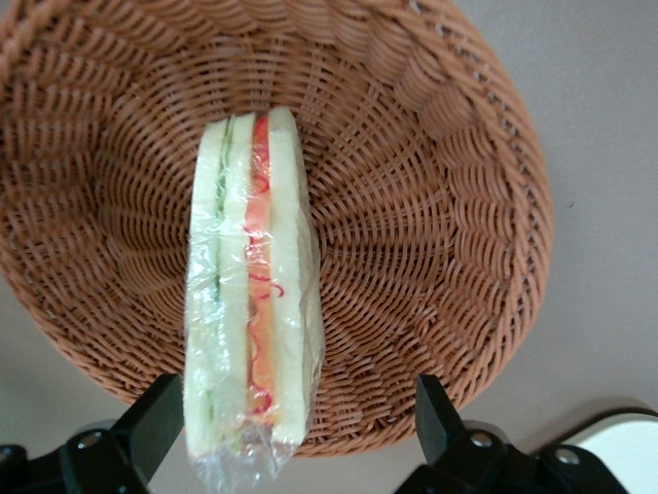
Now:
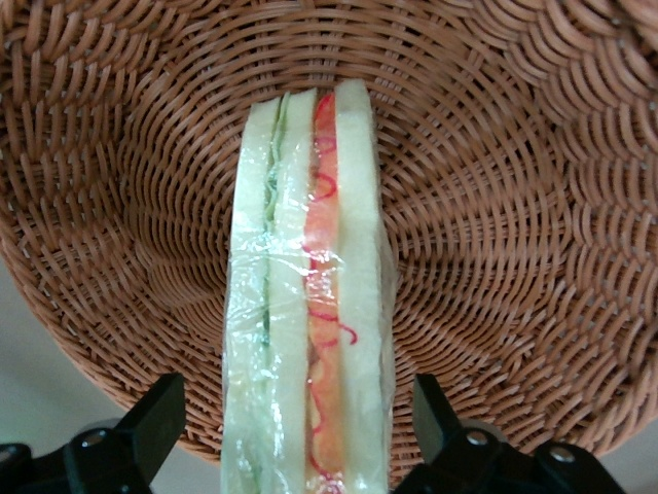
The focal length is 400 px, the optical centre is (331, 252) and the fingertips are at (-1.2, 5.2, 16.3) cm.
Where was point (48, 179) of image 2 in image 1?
[35, 182]
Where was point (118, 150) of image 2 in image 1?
[94, 159]
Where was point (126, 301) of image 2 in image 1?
[100, 289]
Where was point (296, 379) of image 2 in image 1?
[239, 322]
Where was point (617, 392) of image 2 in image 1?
[486, 338]
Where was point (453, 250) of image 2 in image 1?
[368, 236]
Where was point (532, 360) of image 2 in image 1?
[435, 324]
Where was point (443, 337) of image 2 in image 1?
[367, 309]
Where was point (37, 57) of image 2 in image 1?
[34, 85]
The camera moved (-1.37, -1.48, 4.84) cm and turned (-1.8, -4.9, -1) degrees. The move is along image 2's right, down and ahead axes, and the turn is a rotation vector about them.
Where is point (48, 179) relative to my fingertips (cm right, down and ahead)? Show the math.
Match in image 1: (35, 182)
Lens distortion: small
With the camera's turn undone = (35, 182) rotated by (1.8, 4.9, 1) degrees = (85, 169)
Disparity in x = 85 - 48 = 37 px
Pixels from centre = 85 - 331 = -246 px
Depth = (focal length * move right - pixels from centre * move ahead) / disparity = (400 * (-1.37) - (-246) * 4.84) / 37 = (-548 - (-1190.64)) / 37 = 642.64 / 37 = 17.4 cm
Right of the camera = (x - centre x) * depth / focal length = (48 - 331) * 17.4 / 400 = -12.3 cm
Down from the camera = (y - centre y) * depth / focal length = (179 - 252) * 17.4 / 400 = -3.2 cm
From the fingertips = (right, down, depth) - fingertips = (-12.3, -3.2, 17.4) - (-1.2, 5.2, 16.3) = (-11.1, -8.4, 1.1) cm
Would closing now pinch that exact spot? no
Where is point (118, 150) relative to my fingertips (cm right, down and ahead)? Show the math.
Match in image 1: (94, 159)
Lens distortion: small
With the camera's turn undone = (94, 159) rotated by (1.8, 4.9, 1) degrees = (138, 146)
Disparity in x = 138 - 118 = 20 px
Pixels from centre = 138 - 331 = -193 px
Depth = (focal length * move right - pixels from centre * move ahead) / disparity = (400 * (-1.37) - (-193) * 4.84) / 20 = (-548 - (-934.12)) / 20 = 386.12 / 20 = 19.3 cm
Right of the camera = (x - centre x) * depth / focal length = (118 - 331) * 19.3 / 400 = -10.3 cm
Down from the camera = (y - centre y) * depth / focal length = (150 - 252) * 19.3 / 400 = -4.9 cm
From the fingertips = (right, down, depth) - fingertips = (-10.3, -4.9, 19.3) - (-1.2, 5.2, 16.3) = (-9.1, -10.1, 3.0) cm
Would closing now pinch that exact spot? no
